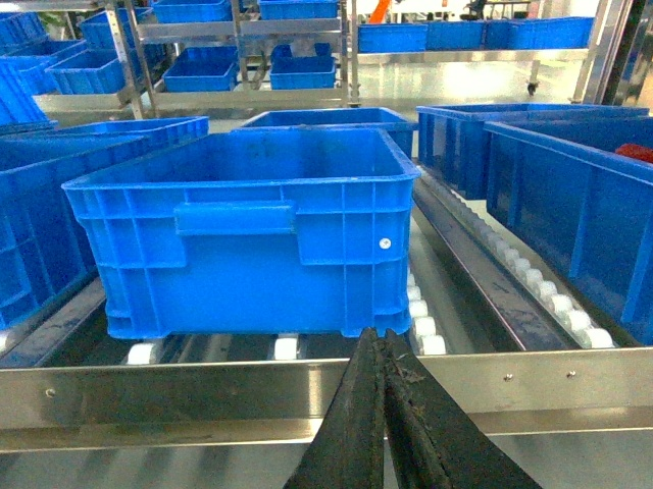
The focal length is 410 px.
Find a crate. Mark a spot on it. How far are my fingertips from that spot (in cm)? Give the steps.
Where the fingertips would meet: at (369, 344), depth: about 10.1 cm
Crate: at (248, 231), depth: about 34.7 cm
Forward = object depth - fingertip depth = 34.7 - 10.1 = 24.6 cm
Right of the fingertips: about -8.2 cm
Down from the fingertips: about -4.1 cm
Distance = sqrt(forward^2 + right^2 + down^2) = sqrt(24.6^2 + (-8.2)^2 + (-4.1)^2) = 26.3 cm
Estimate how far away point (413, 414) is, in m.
0.070
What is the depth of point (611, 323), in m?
0.471
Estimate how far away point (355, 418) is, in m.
0.069
